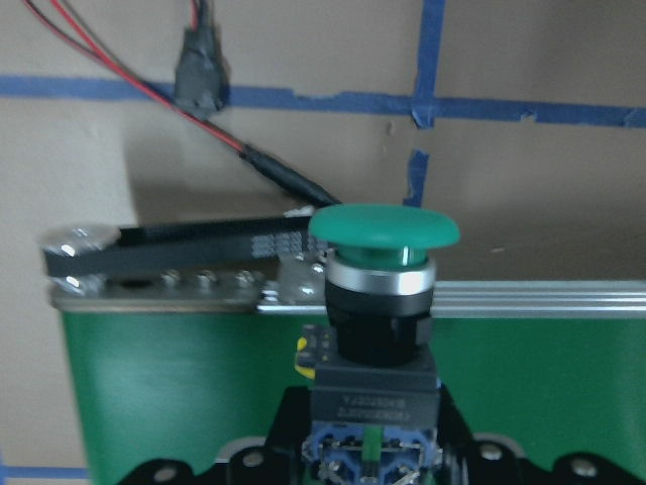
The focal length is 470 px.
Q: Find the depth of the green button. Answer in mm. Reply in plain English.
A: 120 millimetres from the camera.
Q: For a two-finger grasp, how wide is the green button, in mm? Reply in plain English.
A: roughly 18 millimetres
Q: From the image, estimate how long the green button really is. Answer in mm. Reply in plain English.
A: Estimated 38 millimetres.
